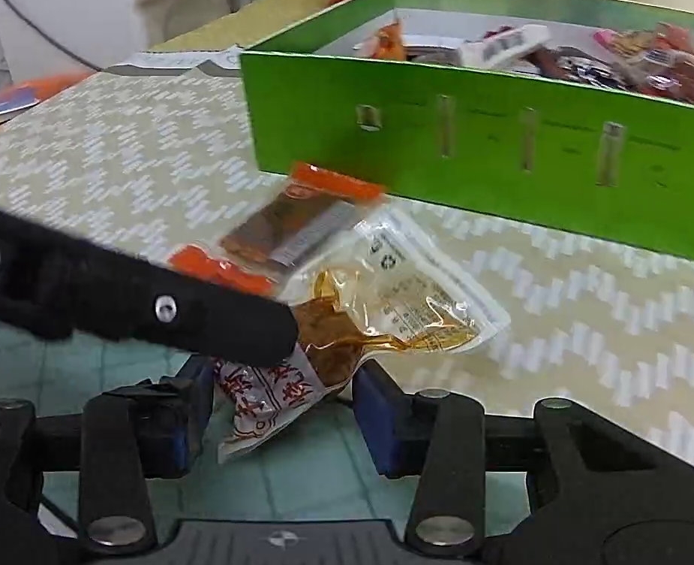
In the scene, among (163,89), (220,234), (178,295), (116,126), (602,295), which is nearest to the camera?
(178,295)

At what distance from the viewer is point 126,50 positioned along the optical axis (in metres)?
0.705

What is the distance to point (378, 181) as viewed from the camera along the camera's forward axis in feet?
0.876

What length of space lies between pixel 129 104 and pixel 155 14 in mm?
356

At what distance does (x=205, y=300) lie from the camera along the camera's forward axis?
10.3cm

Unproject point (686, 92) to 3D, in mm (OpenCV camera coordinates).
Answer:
(161, -83, 215)

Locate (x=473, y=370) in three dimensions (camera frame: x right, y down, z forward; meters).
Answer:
(0.042, 0.029, 0.181)

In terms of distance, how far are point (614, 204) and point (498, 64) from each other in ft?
0.339

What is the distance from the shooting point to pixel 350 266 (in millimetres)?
168

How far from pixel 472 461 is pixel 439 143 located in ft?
0.607

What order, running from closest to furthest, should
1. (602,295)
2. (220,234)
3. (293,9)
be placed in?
1. (602,295)
2. (220,234)
3. (293,9)

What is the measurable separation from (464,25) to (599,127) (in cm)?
23.4

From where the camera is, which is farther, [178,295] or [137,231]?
[137,231]

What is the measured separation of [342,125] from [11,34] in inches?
33.76

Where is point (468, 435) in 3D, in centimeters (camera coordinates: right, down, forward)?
(1.9, 2.4, 8.5)

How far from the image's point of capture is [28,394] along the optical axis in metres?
0.181

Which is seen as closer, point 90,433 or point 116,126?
point 90,433

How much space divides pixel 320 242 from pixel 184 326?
0.139 m

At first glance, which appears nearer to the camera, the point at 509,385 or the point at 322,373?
the point at 322,373

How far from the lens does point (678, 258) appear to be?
214mm

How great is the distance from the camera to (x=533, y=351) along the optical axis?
0.186 m

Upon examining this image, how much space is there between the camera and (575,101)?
0.645 feet

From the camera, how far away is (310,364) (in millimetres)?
154
